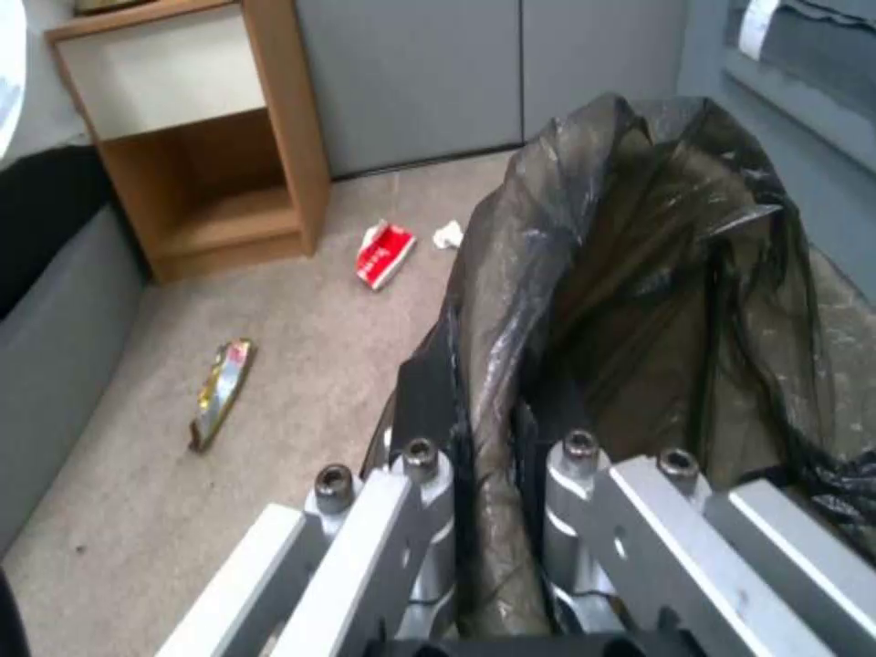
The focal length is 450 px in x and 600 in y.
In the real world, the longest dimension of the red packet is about 146 mm.
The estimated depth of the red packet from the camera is 1021 mm.
